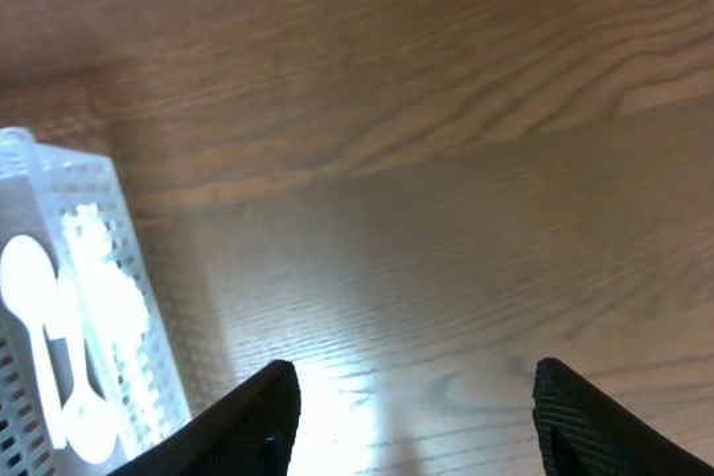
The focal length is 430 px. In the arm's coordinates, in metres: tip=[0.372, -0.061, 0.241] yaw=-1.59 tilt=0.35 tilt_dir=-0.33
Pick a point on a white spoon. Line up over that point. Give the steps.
White spoon: at (25, 270)
Going straight down, the gripper lands at: (375, 248)
Gap right in the image ≈ -0.261 m
Gap up in the image ≈ -0.014 m
Image right, in the arm's axes = (cos(yaw), sin(yaw)) = (cos(-1.59), sin(-1.59)) = (-0.019, -1.000)
Image up, in the arm's axes = (-sin(yaw), cos(yaw)) = (1.000, -0.019)
Move = gap right × image right + gap up × image up = -0.261 × (-0.019, -1.000) + (-0.014) × (1.000, -0.019) = (-0.009, 0.261) m
Goal = tip + move = (0.372, -0.061) + (-0.009, 0.261) = (0.363, 0.200) m
Distance to move = √((-0.009)² + 0.261²) = 0.261 m
Lined up to begin with (within 0.02 m)? 0.261 ≥ 0.02, so no
